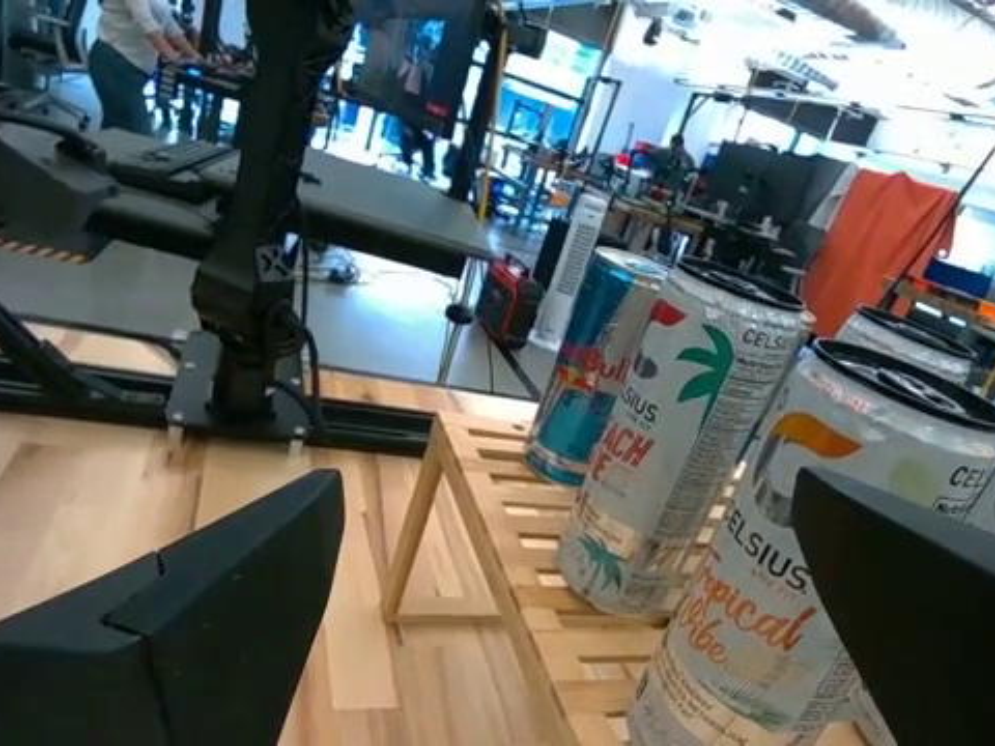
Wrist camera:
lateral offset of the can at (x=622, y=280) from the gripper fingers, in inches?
Right by 1.8 inches.
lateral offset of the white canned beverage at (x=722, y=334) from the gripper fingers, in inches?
Right by 2.7 inches.
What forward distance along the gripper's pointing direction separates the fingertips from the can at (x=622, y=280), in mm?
253 millimetres.
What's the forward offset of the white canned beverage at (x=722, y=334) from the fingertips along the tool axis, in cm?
14.9 centimetres.
